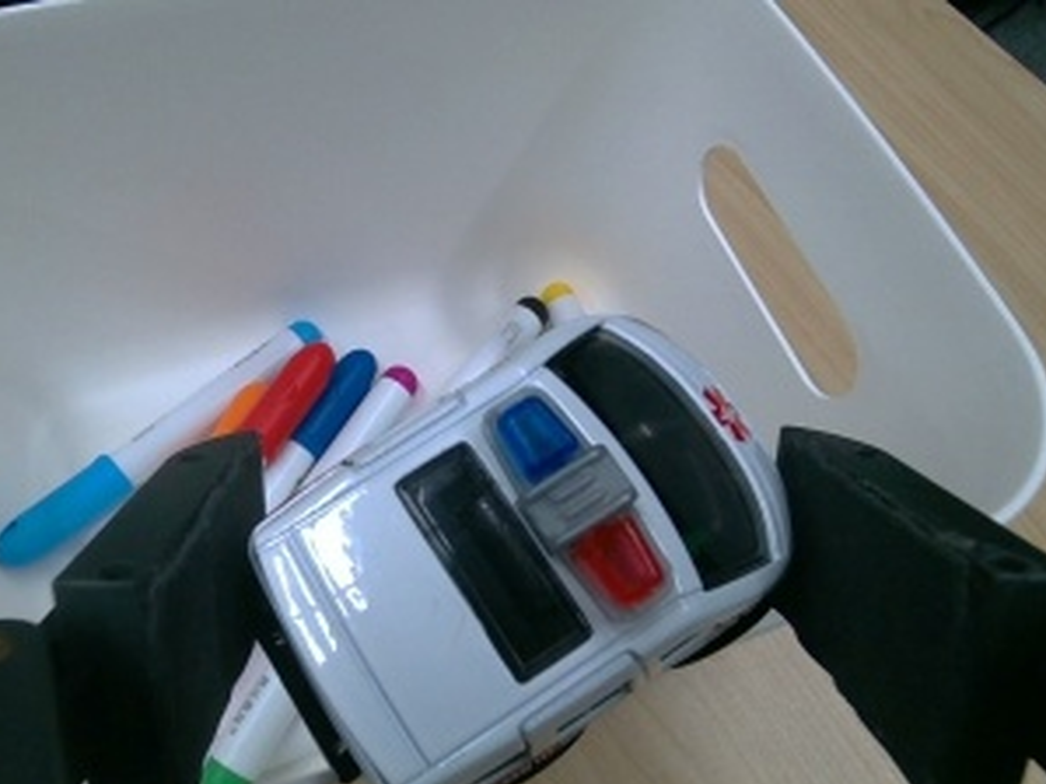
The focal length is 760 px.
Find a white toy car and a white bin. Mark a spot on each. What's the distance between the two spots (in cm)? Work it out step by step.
White toy car: at (516, 568), depth: about 7.9 cm
White bin: at (236, 159), depth: about 23.7 cm
Gap in the image plane: about 12.2 cm
Depth gap = 23.7 - 7.9 = 15.8 cm
Total distance = sqrt(gap in the image plane^2 + depth gap^2) = sqrt(12.2^2 + 15.8^2) = 20.0 cm
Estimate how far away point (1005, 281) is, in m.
0.34
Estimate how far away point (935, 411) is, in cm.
16.8
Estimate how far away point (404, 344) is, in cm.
30.9
